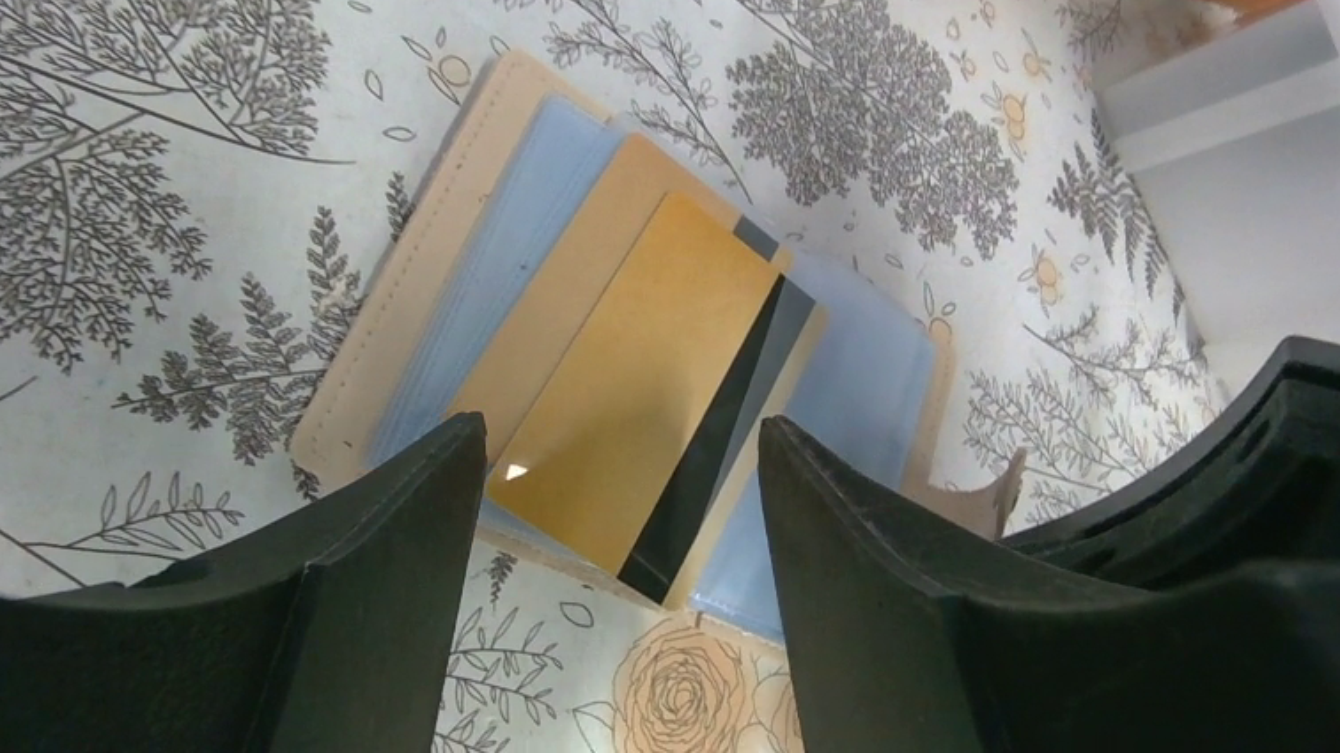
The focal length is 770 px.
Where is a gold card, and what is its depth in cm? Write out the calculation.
Position in the image: (591, 452)
Edges: (546, 532), (732, 234)
Apparent size = sqrt((732 - 546)^2 + (532 - 234)^2) = 351 px
Actual size: about 8.5 cm
Depth = focal length * actual size / apparent size = 770 * 8.5 / 351 = 18.6 cm
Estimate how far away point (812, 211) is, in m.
0.222
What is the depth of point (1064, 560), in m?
0.140
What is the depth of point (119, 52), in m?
0.148
